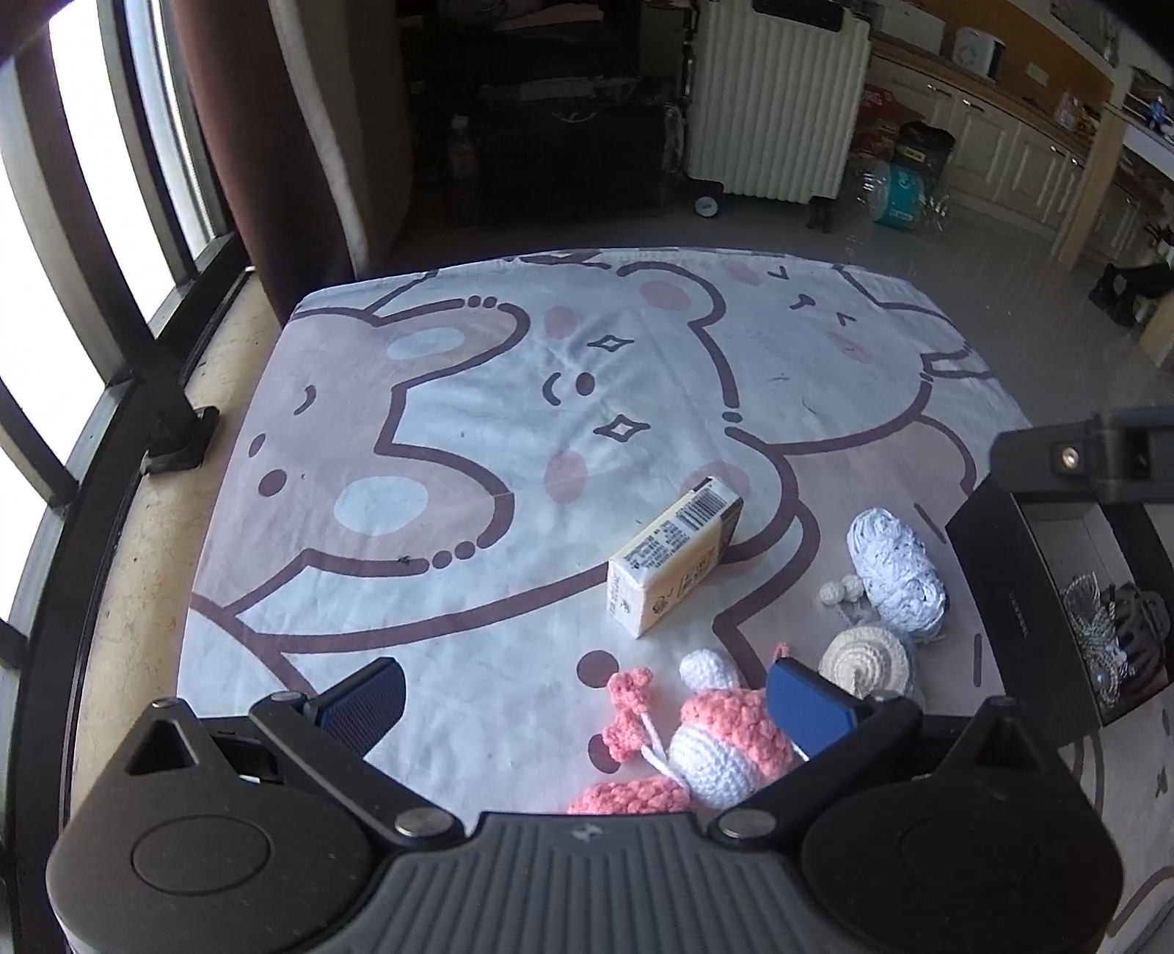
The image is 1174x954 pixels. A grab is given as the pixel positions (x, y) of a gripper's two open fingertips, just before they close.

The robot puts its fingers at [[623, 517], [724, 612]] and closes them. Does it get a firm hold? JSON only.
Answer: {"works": true}

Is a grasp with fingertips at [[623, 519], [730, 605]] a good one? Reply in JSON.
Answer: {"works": true}

